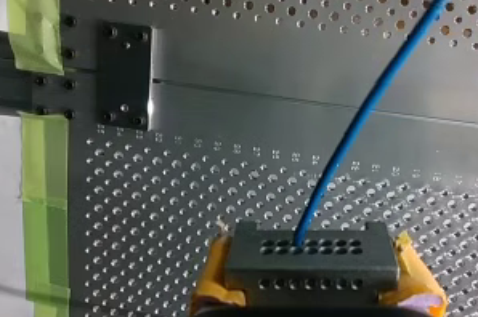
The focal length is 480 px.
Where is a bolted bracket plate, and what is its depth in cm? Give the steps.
Location: (122, 40)
Endpoints: (124, 24), (124, 127)
Apparent size = 127 - 24 = 103 px
True size ~ 9.7 cm
Depth = focal length * true size / apparent size = 480 * 9.7 / 103 = 45.2 cm
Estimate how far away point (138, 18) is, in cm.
45.8
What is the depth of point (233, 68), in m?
0.463
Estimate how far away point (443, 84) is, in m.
0.449
